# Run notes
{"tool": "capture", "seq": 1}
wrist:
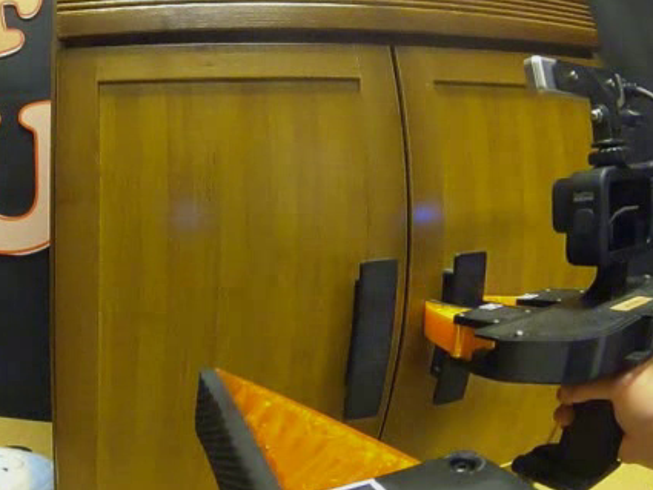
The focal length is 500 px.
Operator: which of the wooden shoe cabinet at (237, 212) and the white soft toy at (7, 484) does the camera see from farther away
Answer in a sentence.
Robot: When the wooden shoe cabinet at (237, 212) and the white soft toy at (7, 484) are compared by camera distance, the farther is the white soft toy.
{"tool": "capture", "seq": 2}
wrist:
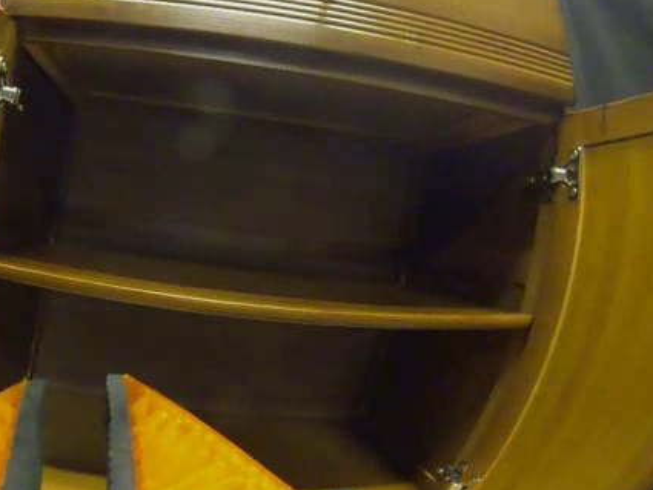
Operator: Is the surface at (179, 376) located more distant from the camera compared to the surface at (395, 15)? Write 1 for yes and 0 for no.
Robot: 1
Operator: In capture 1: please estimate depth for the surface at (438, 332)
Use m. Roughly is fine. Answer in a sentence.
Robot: The z-distance from the camera to the surface at (438, 332) is 0.40 m.
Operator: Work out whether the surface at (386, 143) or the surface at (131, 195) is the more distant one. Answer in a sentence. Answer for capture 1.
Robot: When the surface at (386, 143) and the surface at (131, 195) are compared by camera distance, the farther is the surface at (386, 143).
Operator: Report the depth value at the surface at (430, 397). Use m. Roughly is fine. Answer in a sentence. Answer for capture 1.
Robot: The estimated depth of the surface at (430, 397) from the camera is 0.46 m.
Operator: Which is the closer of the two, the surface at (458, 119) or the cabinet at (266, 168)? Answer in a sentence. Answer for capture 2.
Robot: Of the cabinet at (266, 168) and the surface at (458, 119), the one nearer the lens is the surface at (458, 119).
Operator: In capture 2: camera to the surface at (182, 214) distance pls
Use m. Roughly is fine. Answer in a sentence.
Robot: The surface at (182, 214) sits 0.71 m from the camera.
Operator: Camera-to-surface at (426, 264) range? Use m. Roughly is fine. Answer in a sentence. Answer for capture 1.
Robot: The range from the camera to the surface at (426, 264) is 0.43 m.
